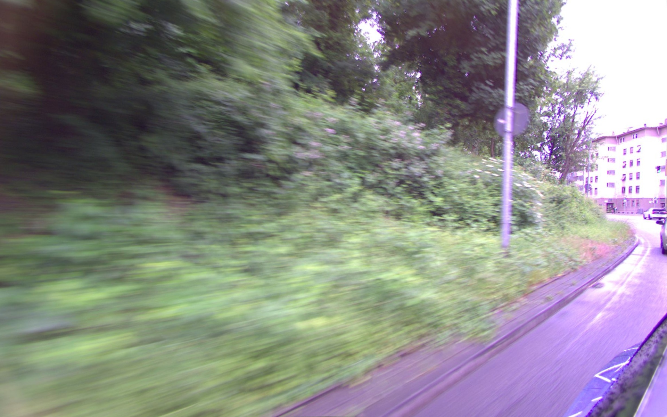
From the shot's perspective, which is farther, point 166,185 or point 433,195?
point 433,195

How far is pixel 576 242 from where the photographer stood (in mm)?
9605

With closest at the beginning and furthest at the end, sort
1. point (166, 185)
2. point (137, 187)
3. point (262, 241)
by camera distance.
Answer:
point (262, 241)
point (137, 187)
point (166, 185)

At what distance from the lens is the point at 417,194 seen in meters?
9.47

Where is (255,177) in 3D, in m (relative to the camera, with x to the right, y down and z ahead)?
(-1.45, -0.52, 6.81)

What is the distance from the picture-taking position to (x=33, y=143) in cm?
510

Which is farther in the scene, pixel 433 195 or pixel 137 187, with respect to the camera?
pixel 433 195

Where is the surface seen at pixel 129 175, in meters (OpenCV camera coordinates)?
(-3.10, -0.43, 5.34)

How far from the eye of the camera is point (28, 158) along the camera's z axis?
16.1ft

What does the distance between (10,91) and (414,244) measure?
291 inches

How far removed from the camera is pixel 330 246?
17.5 ft

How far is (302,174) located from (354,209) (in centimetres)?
124

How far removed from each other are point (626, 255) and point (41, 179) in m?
13.8

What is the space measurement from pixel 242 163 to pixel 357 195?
294cm

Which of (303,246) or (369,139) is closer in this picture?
(303,246)

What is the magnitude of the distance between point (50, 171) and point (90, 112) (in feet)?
3.69

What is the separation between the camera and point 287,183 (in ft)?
23.1

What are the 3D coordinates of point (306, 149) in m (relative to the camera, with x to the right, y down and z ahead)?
(-0.48, -1.16, 7.55)

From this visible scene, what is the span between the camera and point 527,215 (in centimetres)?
954

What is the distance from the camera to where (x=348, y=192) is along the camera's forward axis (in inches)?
294

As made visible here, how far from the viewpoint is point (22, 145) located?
5006 millimetres

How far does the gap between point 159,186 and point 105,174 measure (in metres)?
1.08

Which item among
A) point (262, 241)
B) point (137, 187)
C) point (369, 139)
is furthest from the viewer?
point (369, 139)
